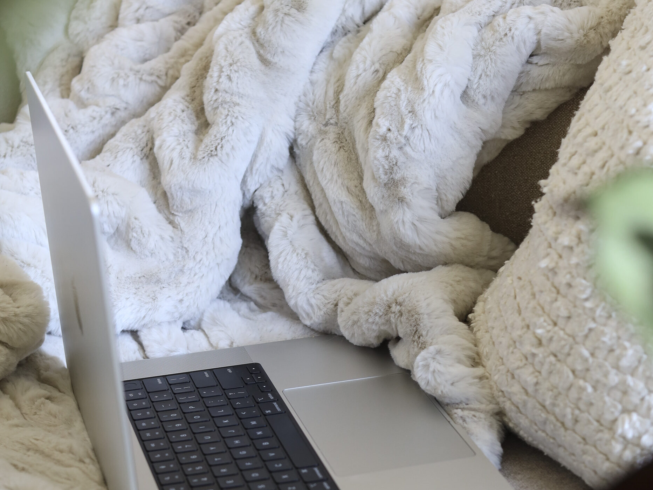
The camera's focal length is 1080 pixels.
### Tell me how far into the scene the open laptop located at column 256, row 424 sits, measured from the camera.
84.2cm

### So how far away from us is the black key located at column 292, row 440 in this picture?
82.6cm

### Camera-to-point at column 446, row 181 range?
98.3cm

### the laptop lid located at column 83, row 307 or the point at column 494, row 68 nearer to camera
the laptop lid located at column 83, row 307

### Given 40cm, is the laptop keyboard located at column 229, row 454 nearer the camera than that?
no

